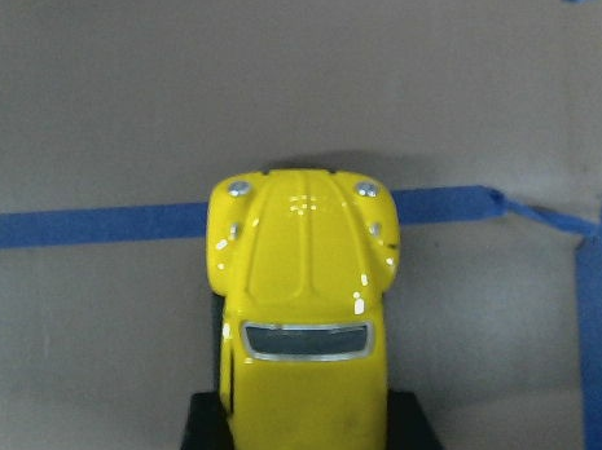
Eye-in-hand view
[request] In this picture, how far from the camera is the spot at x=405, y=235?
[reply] 179 mm
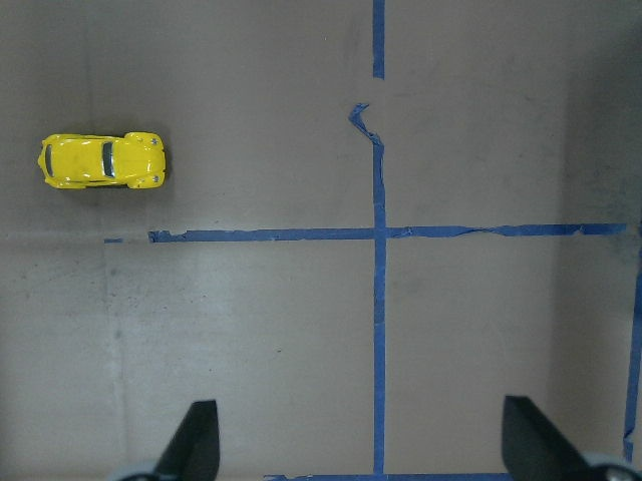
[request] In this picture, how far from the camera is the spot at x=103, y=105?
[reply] 409 mm
